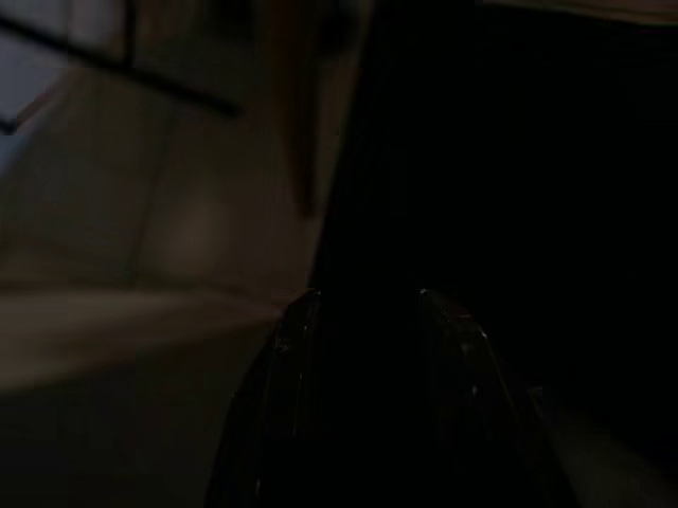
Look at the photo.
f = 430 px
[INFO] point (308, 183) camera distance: 59.2 centimeters
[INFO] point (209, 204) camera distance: 77.5 centimeters
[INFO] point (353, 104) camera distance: 75.0 centimeters
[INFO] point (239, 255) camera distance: 76.2 centimeters
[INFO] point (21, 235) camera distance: 81.3 centimeters
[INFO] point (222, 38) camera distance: 78.4 centimeters
